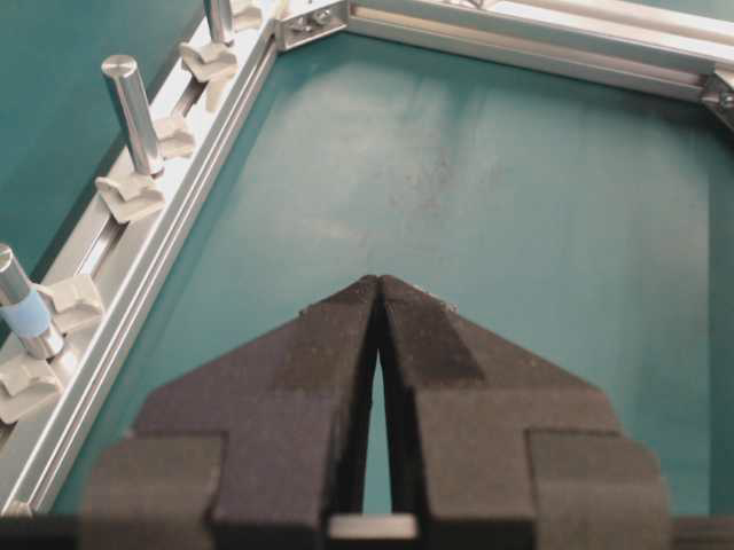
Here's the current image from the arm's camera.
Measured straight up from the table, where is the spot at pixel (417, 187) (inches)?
0.0
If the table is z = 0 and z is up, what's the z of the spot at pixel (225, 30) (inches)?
1.5
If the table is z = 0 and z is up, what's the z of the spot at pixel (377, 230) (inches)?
0.0
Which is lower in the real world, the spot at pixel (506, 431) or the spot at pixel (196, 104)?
spot at pixel (196, 104)
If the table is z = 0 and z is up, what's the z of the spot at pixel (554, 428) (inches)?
7.4
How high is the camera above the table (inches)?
9.8
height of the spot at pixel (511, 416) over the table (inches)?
7.3
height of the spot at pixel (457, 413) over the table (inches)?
7.3
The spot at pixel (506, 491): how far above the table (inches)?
7.5
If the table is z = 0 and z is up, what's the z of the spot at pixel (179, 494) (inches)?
7.5
